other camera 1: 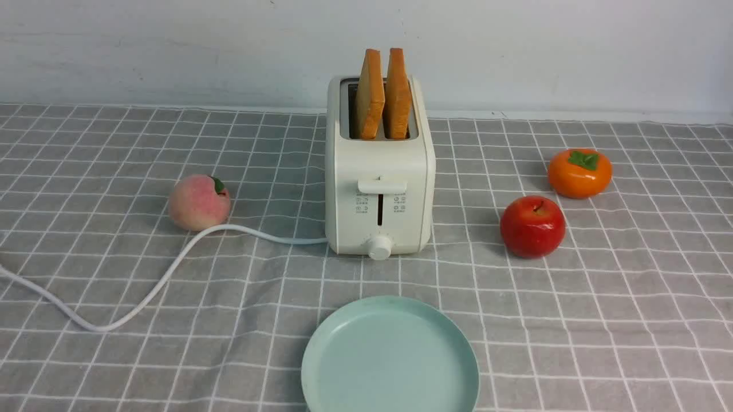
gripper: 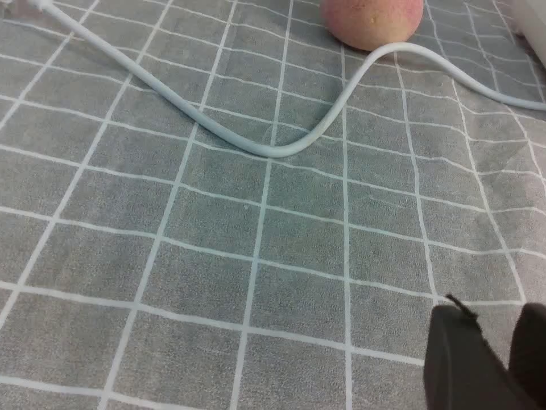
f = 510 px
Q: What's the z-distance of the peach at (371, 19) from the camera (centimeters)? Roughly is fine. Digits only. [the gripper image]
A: 38
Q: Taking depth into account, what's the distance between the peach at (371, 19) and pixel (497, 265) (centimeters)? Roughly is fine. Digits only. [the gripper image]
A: 20
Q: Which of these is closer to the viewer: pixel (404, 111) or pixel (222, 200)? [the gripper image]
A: pixel (222, 200)
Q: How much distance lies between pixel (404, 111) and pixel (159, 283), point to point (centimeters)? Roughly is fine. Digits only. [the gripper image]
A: 24
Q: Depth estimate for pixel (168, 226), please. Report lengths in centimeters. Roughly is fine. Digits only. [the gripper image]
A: 24
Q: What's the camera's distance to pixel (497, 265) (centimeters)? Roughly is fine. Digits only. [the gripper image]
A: 30
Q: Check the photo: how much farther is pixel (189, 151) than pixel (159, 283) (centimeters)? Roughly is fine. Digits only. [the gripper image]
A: 6
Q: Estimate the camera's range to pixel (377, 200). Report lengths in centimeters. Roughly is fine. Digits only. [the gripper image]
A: 31
